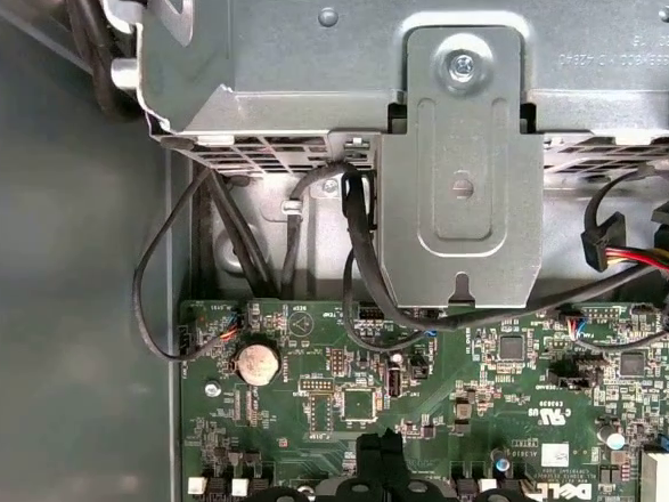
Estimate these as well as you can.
1. Is it more than 30 centimeters from the camera to the spot at pixel <79, 188>? Return a boolean.
false
2. Compute the depth of the spot at pixel <51, 162> in camera coordinates. Use a full sentence.
Measured from the camera, the spot at pixel <51, 162> is 13.4 centimeters away.
3. in the picture how much farther away the spot at pixel <630, 202> is than the spot at pixel <119, 100>
Use a full sentence.
The extra depth of the spot at pixel <630, 202> over the spot at pixel <119, 100> is 7.4 centimeters.
4. Tell me the distance between the camera and the spot at pixel <89, 151>. Use a full sentence.
From where the picture was taken, the spot at pixel <89, 151> is about 15.3 centimeters away.
5. From where this photo was taken, how far away is the spot at pixel <321, 34>? Tell me briefly.
The depth of the spot at pixel <321, 34> is 13.5 centimeters.
